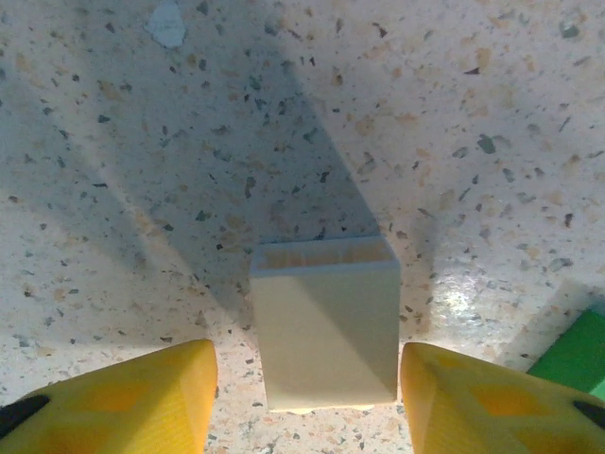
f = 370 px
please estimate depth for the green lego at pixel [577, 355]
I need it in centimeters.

9.4 cm

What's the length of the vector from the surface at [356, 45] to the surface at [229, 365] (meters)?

0.087 m

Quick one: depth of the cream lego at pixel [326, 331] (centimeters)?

8.1 cm

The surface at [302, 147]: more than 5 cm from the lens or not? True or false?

true

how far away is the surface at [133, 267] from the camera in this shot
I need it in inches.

3.6 in

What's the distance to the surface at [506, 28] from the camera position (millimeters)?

74 mm

